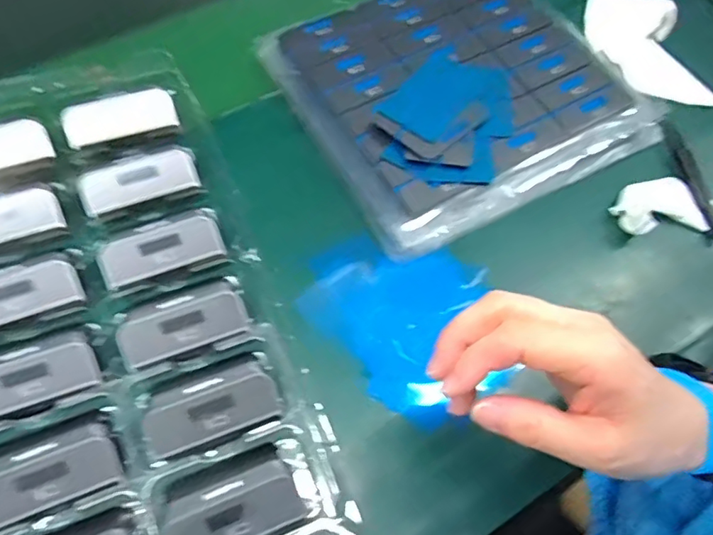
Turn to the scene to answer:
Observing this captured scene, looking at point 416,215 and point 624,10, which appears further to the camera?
point 624,10

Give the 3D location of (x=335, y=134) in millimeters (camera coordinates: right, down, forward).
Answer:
(-16, -102, 427)

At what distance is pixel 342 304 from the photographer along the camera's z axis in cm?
37.8

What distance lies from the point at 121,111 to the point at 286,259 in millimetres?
165

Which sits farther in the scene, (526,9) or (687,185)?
(526,9)

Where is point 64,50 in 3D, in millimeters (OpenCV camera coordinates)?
(-598, -443, 1139)

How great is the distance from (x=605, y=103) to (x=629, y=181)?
0.224 ft

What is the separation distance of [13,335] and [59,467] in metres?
0.092

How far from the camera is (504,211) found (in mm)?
406

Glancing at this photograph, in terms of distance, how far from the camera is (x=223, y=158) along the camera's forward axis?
16.86 inches

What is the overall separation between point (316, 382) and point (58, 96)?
287 millimetres

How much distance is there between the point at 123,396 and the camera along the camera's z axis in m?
0.326

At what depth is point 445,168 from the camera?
407mm

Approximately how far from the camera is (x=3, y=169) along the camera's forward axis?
39.0 cm

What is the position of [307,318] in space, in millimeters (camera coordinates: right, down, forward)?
(-33, 35, 374)

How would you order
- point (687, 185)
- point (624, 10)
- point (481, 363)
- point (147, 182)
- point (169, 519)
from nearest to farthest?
point (481, 363), point (169, 519), point (147, 182), point (687, 185), point (624, 10)

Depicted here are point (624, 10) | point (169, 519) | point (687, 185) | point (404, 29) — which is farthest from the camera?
point (624, 10)

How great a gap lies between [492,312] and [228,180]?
254 mm

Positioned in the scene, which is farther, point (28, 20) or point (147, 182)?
point (28, 20)

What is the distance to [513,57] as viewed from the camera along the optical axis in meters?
0.469

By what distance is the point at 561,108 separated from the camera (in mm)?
445

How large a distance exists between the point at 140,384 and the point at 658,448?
278 mm

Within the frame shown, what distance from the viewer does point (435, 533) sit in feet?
1.041
